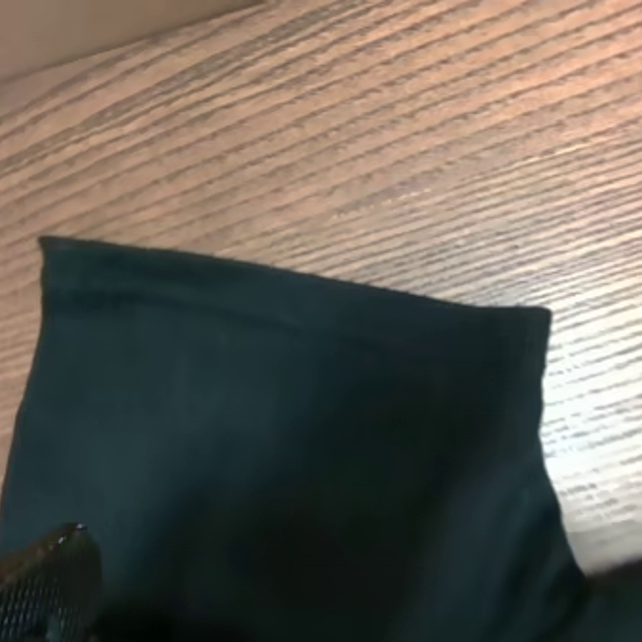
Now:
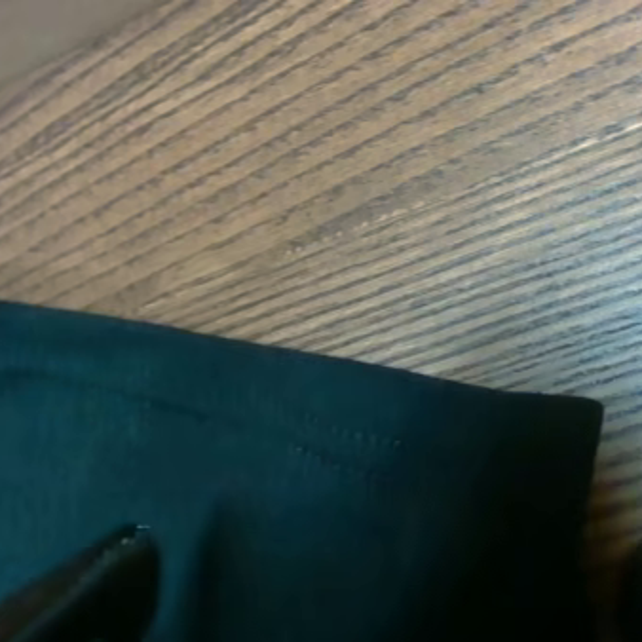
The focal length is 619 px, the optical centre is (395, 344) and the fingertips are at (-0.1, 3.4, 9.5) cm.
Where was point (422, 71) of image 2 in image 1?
[426, 99]
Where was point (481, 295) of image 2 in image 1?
[470, 250]
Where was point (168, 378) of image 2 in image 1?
[260, 302]
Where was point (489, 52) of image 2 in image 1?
[470, 92]
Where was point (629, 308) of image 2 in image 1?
[558, 261]
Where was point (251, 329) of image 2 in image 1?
[309, 268]
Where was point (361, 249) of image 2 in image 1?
[388, 217]
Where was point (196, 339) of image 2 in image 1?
[282, 274]
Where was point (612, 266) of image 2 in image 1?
[549, 235]
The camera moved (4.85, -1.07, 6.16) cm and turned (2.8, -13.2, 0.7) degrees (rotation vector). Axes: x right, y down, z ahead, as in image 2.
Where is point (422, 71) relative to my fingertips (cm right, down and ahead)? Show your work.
Same point in image 1: (426, 99)
Lens distortion: small
Corrected for the turn = (426, 99) rotated by (-2.8, 13.2, -0.7) degrees = (568, 124)
Shift in x = 568 - 422 = 146 px
Pixels from centre = 568 - 395 = 173 px
Depth = (focal length × move right - pixels from centre × move ahead) / shift = (619 × 4.85 - 173 × 6.16) / 146 = (3002.15 - 1065.68) / 146 = 1936.47 / 146 = 13.3 cm
Right of the camera = (x - centre x) × depth / focal length = (422 - 395) × 13.3 / 619 = 0.6 cm
Down from the camera = (y - centre y) × depth / focal length = (71 - 344) × 13.3 / 619 = -5.9 cm
Offset = (right, down, depth) - fingertips = (0.6, -5.9, 13.3) - (-0.1, 3.4, 9.5) = (0.7, -9.3, 3.8) cm
If I closed now, would that point be between the fingertips? no
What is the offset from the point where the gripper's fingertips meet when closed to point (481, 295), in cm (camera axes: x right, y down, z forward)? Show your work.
Same point in image 1: (470, 250)
Lens distortion: small
Corrected for the turn = (470, 250) rotated by (-2.8, 13.2, -0.7) degrees = (620, 275)
Shift in x = 620 - 481 = 139 px
Pixels from centre = 620 - 395 = 225 px
Depth = (focal length × move right - pixels from centre × move ahead) / shift = (619 × 4.85 - 225 × 6.16) / 139 = (3002.15 - 1386) / 139 = 1616.15 / 139 = 11.6 cm
Right of the camera = (x - centre x) × depth / focal length = (481 - 395) × 11.6 / 619 = 1.6 cm
Down from the camera = (y - centre y) × depth / focal length = (295 - 344) × 11.6 / 619 = -0.9 cm
Offset = (right, down, depth) - fingertips = (1.6, -0.9, 11.6) - (-0.1, 3.4, 9.5) = (1.7, -4.3, 2.1) cm
If I closed now, would that point be between the fingertips? no
